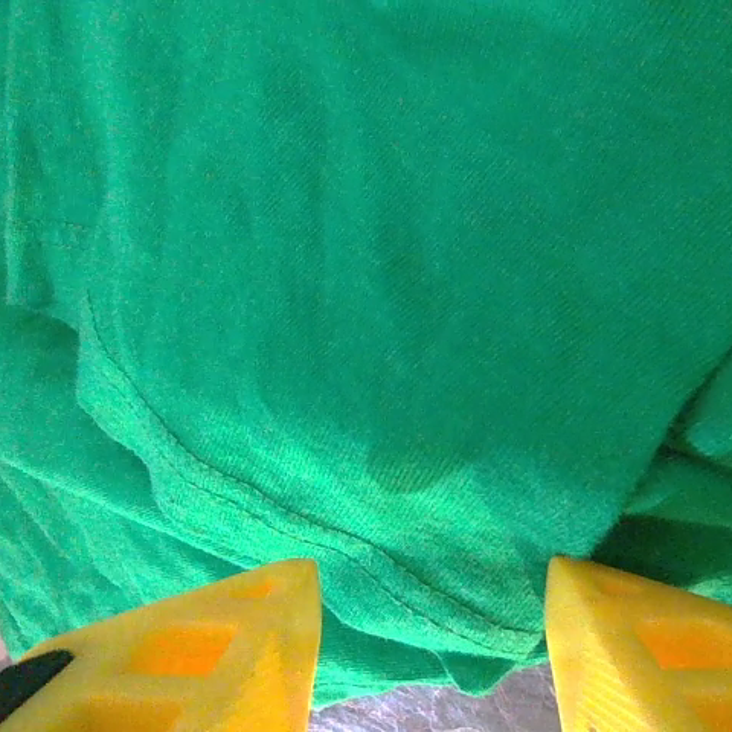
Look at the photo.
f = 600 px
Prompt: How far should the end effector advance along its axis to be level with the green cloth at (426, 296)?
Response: 0.4 inches.

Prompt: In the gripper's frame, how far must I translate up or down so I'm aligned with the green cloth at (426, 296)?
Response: Up 1.7 inches.

